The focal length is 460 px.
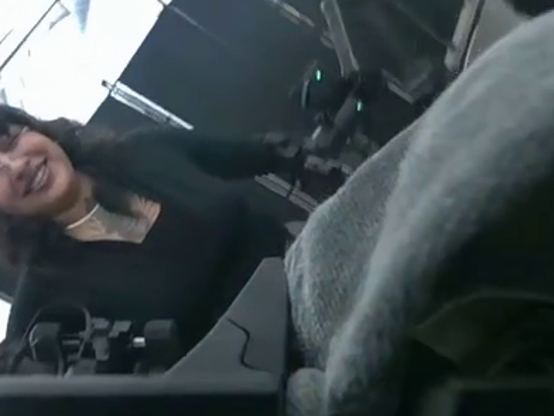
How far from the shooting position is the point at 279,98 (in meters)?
2.688

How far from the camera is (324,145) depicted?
0.882m

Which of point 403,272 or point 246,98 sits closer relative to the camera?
point 403,272

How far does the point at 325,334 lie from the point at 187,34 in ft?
9.299

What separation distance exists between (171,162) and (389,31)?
0.493 m

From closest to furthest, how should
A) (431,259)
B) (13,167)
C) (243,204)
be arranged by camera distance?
(431,259) < (13,167) < (243,204)

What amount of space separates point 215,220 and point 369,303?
0.757 metres

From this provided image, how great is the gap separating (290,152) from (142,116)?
1788 millimetres

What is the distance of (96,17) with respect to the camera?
8.435 ft

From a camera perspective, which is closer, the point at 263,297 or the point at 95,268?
the point at 263,297

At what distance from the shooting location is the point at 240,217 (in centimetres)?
84.7

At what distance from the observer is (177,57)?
2.609 meters

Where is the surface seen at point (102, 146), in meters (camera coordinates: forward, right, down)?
(0.796, -0.311, -0.109)

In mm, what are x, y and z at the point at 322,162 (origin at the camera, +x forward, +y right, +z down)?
(889, 87, -88)

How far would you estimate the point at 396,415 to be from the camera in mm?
55

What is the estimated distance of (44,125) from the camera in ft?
2.496

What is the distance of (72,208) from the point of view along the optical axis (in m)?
0.754

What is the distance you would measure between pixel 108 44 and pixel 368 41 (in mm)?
2091

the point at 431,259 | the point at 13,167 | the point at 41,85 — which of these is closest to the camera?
the point at 431,259

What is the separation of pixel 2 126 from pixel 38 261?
0.230 m

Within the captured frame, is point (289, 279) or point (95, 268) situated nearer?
point (289, 279)

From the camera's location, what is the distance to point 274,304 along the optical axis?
7.6 centimetres

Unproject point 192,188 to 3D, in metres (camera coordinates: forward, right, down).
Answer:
(0.831, -0.155, -0.035)
